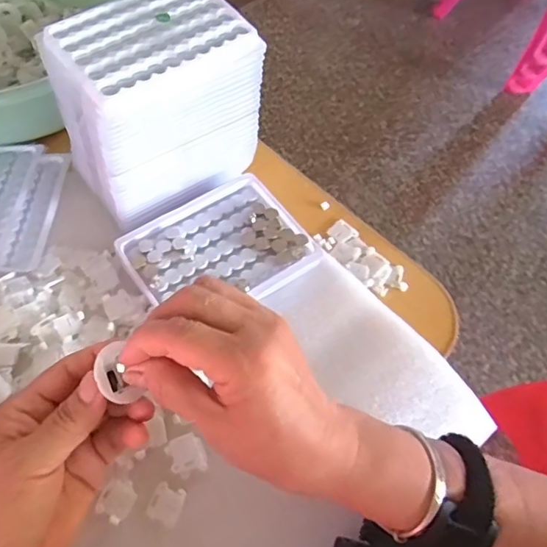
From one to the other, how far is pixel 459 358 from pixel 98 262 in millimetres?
987

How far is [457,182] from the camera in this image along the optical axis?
1.47 m

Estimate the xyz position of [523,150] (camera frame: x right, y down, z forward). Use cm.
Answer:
(69.6, -34.9, 157.4)

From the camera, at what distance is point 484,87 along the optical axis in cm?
170.9

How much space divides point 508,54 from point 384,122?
58.8 cm

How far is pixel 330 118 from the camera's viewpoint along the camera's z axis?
1.54 metres

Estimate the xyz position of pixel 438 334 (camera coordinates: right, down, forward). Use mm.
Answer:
(124, 45, 426)

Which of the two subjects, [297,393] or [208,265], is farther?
[208,265]

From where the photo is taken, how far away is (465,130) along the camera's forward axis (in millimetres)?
1599

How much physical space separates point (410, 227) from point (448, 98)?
542 mm

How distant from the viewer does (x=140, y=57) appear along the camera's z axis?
33.1cm

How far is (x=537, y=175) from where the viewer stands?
1.53 meters

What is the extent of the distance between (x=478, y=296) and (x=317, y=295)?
3.266 feet

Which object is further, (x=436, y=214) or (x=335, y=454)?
(x=436, y=214)

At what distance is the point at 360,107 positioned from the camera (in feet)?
5.19

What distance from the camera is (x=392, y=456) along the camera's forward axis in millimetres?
292

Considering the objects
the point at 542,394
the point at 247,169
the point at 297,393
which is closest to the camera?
the point at 297,393

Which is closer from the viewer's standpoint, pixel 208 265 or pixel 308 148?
pixel 208 265

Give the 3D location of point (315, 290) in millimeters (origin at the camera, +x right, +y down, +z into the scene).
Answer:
(30, 12, 406)

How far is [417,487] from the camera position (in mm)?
291

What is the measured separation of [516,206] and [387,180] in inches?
13.28

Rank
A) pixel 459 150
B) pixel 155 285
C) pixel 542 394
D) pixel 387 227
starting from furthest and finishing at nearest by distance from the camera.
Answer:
pixel 459 150 > pixel 387 227 > pixel 542 394 > pixel 155 285

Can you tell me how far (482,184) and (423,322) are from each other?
116.5 centimetres
